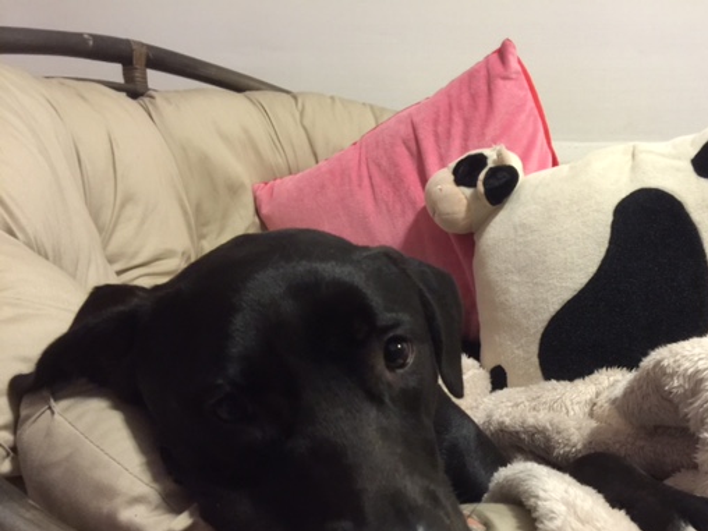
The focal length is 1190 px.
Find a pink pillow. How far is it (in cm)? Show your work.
Pixel: (407, 165)
Edges: (271, 229), (538, 98)
Size in pixels = sqrt((538 - 271)^2 + (229 - 98)^2) = 297 px
Physical size: about 33.8 cm
Depth = focal length * physical size / size in pixels = 1190 * 33.8 / 297 = 135.4 cm
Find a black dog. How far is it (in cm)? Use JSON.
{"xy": [343, 431], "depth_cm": 76.0}
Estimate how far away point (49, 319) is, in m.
0.88
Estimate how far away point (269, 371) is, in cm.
75.7
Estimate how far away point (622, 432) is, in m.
0.93
